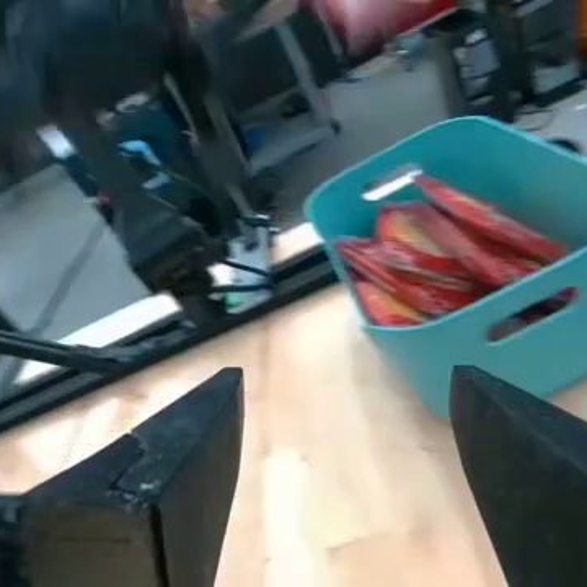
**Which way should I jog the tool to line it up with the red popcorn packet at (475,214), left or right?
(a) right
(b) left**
a

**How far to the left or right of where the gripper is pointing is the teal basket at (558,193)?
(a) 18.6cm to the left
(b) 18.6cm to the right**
b

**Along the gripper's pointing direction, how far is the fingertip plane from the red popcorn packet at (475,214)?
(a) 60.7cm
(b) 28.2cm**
b

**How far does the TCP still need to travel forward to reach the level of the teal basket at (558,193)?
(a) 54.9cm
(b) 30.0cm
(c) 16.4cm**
b

